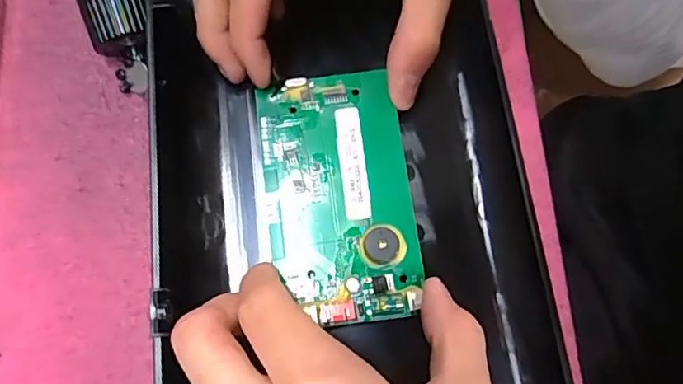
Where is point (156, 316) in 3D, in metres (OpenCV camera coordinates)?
(-0.059, 0.039, 0.174)

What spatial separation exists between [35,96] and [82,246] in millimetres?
78

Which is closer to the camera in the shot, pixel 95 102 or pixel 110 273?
pixel 110 273

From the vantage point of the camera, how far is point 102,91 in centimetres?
25.6

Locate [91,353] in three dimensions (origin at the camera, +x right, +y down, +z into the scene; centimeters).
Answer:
(-10.2, 6.6, 22.3)

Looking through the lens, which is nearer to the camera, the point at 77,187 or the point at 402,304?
the point at 402,304

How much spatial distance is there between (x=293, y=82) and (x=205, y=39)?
0.041 m

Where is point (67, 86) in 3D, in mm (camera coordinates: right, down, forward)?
(-129, -50, 257)

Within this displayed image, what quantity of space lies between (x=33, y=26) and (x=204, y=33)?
9.9 cm

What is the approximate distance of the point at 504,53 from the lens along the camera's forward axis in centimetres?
25.9

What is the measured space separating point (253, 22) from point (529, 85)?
129 millimetres

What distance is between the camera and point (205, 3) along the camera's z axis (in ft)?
0.736

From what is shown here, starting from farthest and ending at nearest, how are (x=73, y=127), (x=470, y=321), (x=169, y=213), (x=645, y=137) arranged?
(x=645, y=137) → (x=73, y=127) → (x=169, y=213) → (x=470, y=321)

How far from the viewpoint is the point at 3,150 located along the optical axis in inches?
9.75

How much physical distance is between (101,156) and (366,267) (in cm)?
13.0

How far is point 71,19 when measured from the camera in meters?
0.268

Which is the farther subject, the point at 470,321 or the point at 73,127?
the point at 73,127

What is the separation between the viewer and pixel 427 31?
0.226 meters

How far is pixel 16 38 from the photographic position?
0.866 feet

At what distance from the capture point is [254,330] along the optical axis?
0.165m

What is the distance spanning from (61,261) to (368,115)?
0.145m

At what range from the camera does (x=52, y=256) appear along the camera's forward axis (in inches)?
9.20

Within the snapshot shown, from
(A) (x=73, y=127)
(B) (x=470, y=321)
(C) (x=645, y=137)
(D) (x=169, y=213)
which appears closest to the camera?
(B) (x=470, y=321)
